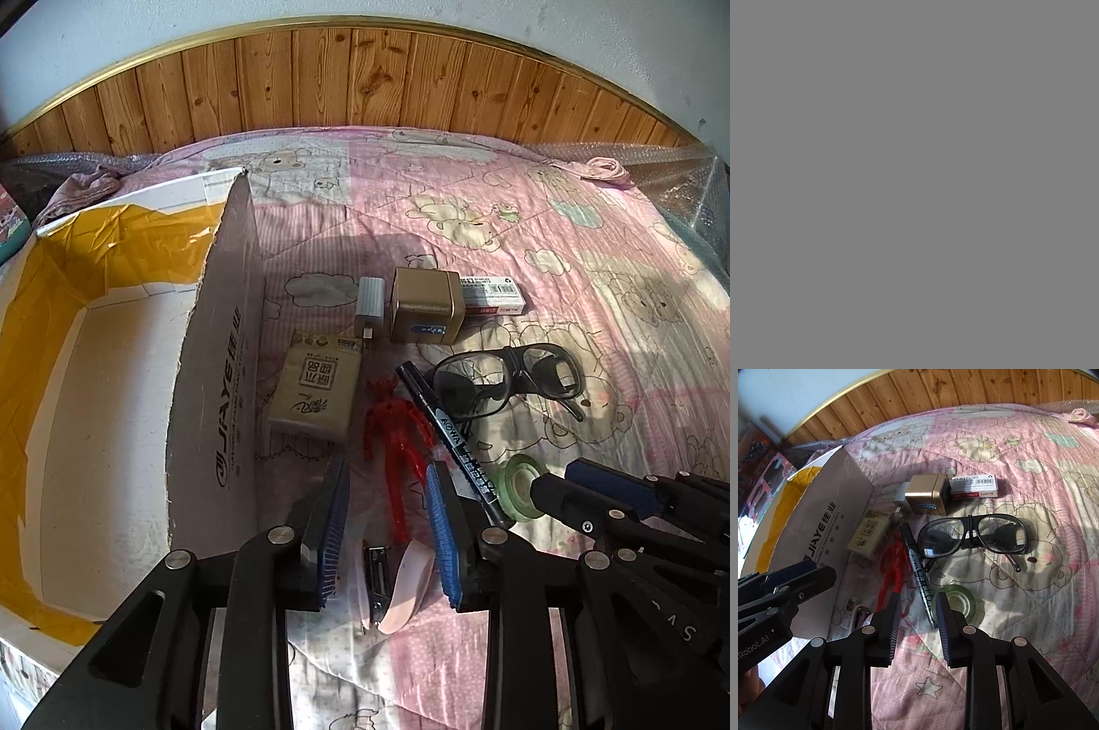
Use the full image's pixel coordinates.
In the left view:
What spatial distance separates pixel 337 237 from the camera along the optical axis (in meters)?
0.351

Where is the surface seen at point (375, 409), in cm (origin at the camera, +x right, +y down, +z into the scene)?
(0.8, 3.2, 24.0)

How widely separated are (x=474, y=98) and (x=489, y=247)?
1.157 feet

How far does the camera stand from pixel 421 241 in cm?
35.2

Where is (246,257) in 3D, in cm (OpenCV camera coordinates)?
(-8.5, -7.6, 22.8)

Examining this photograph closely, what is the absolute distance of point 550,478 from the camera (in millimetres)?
134

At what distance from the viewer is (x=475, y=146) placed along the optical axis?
51.6 centimetres

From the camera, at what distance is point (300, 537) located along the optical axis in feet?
0.249

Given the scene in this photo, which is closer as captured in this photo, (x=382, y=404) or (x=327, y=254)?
(x=382, y=404)

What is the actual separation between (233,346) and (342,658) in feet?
0.660

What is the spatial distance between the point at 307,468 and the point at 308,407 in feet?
0.139

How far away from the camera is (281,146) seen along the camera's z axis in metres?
0.476

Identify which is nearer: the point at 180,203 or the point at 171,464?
the point at 171,464

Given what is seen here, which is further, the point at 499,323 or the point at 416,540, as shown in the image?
the point at 499,323

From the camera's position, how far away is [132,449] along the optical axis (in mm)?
221

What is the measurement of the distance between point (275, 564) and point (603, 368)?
334 mm

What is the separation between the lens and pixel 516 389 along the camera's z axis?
26.1 centimetres
